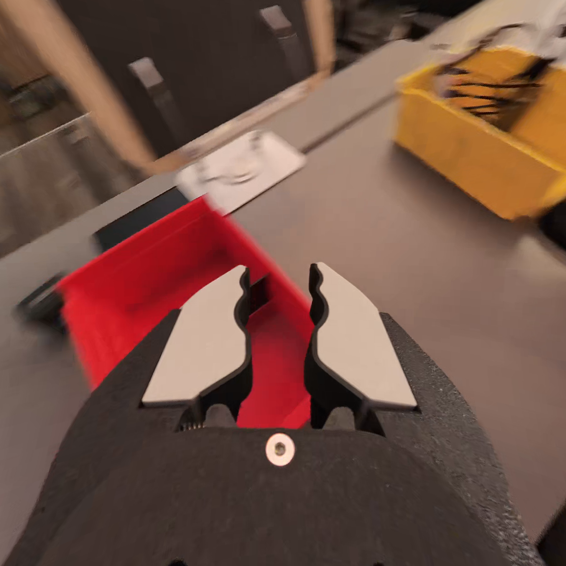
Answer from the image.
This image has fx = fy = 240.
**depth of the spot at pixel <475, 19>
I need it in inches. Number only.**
28.9

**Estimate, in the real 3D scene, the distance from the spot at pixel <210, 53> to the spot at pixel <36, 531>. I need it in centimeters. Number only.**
39.6

